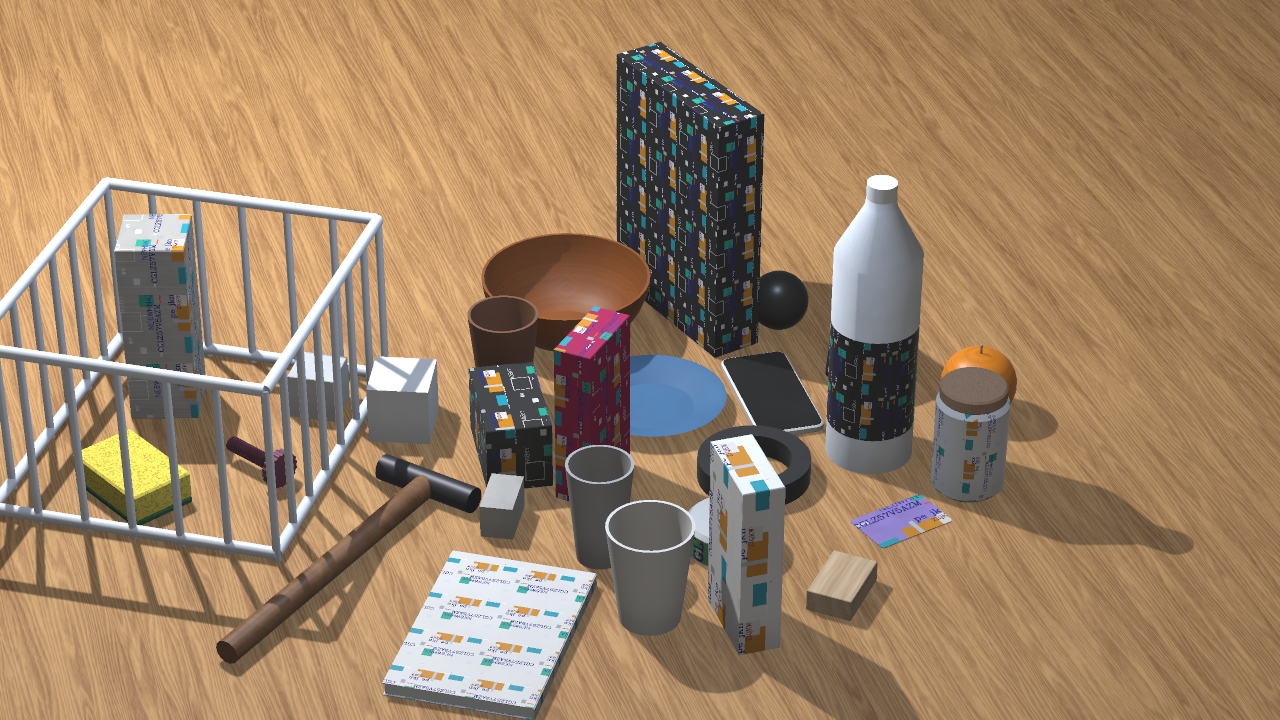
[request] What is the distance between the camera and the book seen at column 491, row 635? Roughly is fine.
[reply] 2.8 metres
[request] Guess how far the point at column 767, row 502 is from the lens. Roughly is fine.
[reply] 2.8 metres
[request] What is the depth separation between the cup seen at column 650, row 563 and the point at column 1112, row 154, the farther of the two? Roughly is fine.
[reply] 0.8 metres
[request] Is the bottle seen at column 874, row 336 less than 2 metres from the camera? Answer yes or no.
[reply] No
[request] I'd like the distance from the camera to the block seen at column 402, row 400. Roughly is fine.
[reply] 3.1 metres
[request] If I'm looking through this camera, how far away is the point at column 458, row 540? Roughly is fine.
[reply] 3.0 metres
